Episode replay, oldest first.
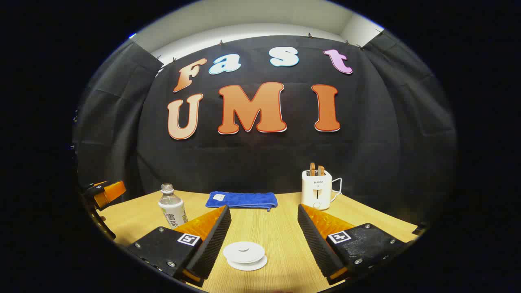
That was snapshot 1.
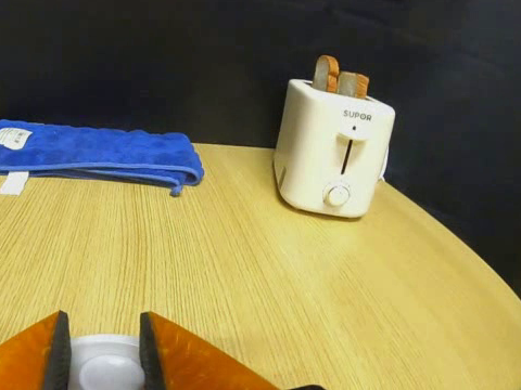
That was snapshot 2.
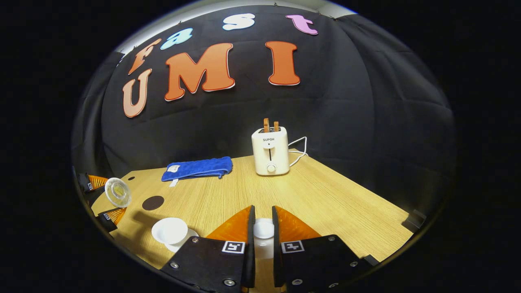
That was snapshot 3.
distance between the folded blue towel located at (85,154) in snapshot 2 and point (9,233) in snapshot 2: 212 mm.
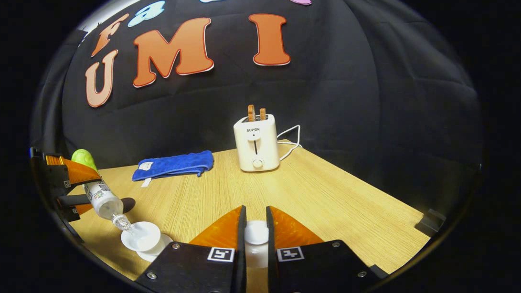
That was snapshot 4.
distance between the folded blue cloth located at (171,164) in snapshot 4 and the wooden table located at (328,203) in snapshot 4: 565 mm.
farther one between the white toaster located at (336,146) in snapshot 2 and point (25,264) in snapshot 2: The white toaster located at (336,146) in snapshot 2.
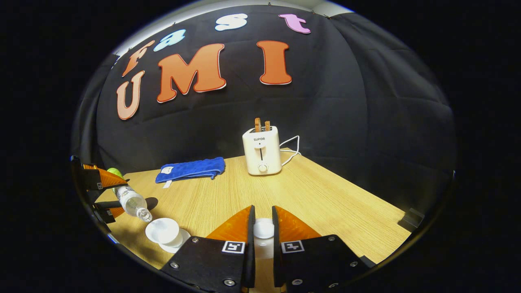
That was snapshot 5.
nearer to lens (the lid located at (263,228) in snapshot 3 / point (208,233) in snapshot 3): The lid located at (263,228) in snapshot 3.
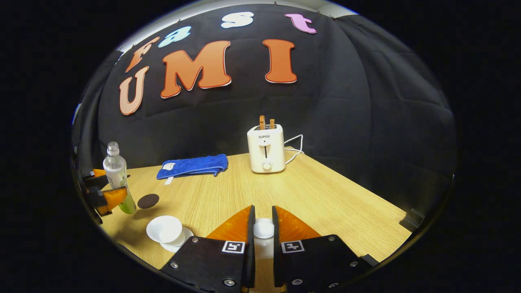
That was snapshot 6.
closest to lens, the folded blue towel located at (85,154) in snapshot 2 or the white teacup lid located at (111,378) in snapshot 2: The white teacup lid.
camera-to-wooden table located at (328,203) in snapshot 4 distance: 279 mm.
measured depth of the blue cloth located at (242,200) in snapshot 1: 593 mm.
